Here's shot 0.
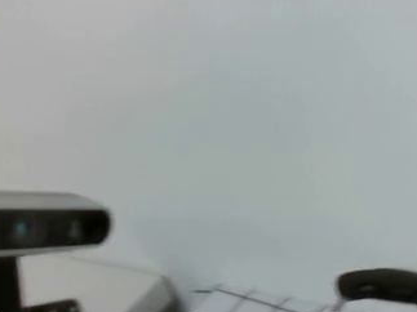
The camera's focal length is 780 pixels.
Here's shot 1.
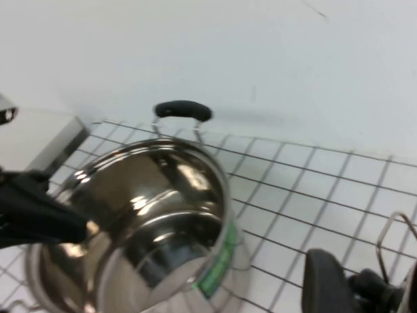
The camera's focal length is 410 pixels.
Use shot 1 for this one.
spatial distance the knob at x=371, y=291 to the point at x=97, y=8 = 48.6 centimeters
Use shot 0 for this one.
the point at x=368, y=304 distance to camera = 67.1 centimeters
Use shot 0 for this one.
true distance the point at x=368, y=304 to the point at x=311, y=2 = 28.8 centimeters
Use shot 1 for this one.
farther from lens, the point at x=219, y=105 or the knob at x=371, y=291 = the point at x=219, y=105
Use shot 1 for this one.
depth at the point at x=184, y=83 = 60.9 centimeters
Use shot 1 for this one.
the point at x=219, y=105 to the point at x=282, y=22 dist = 19.1 centimeters
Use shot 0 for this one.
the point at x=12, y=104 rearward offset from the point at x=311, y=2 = 30.4 centimeters
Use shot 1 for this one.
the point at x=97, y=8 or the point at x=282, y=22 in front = the point at x=282, y=22
